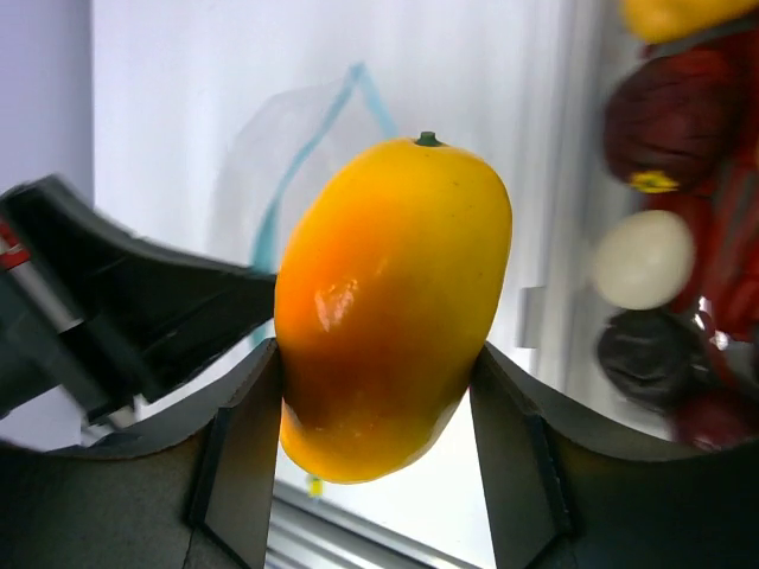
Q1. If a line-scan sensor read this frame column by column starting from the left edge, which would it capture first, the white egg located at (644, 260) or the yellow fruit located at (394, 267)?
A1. The yellow fruit.

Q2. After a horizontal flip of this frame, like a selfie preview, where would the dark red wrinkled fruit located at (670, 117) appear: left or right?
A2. Left.

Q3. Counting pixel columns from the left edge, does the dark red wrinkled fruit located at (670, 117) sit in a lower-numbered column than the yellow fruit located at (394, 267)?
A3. No.

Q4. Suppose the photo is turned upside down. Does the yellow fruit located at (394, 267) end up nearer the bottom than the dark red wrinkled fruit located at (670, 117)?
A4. No.

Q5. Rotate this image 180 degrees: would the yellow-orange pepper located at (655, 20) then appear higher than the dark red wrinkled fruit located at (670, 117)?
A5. No.

